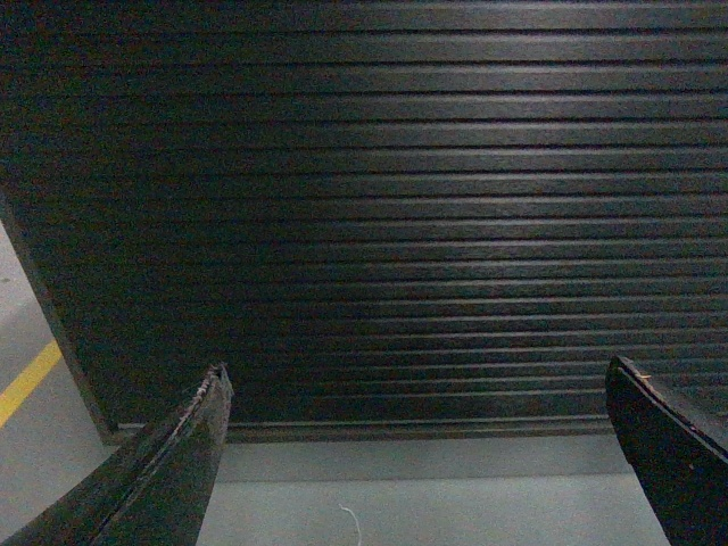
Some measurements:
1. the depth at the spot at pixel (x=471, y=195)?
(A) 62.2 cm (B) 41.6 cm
(B)
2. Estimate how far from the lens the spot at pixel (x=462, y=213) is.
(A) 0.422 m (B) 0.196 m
(A)
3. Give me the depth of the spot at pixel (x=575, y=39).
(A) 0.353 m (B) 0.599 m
(A)
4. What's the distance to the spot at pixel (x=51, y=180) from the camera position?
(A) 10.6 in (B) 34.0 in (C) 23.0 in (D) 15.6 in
(D)
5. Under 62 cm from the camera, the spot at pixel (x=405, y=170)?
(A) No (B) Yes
(B)
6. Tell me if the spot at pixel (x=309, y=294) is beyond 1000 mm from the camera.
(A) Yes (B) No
(B)
